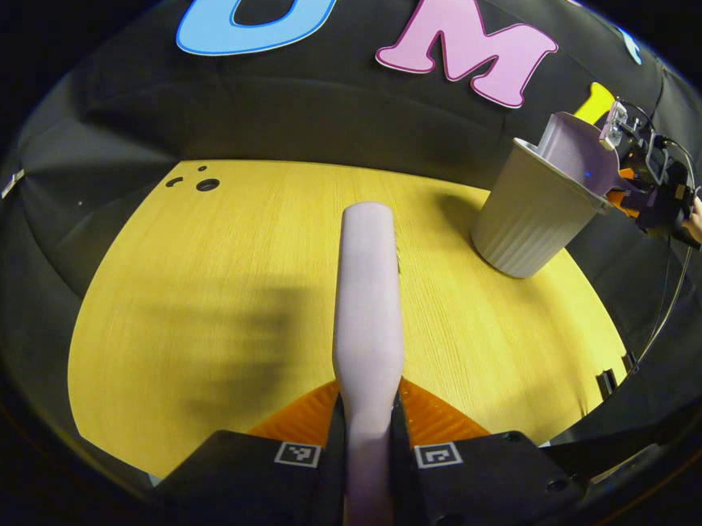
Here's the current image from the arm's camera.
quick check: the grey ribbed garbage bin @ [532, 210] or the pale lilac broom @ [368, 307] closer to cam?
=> The pale lilac broom
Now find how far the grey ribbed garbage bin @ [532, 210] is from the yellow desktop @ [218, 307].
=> 45.6 centimetres
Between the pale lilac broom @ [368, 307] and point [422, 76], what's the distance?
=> 49.6 centimetres
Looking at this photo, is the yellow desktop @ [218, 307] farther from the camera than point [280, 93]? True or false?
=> False
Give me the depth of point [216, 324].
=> 26.1 centimetres
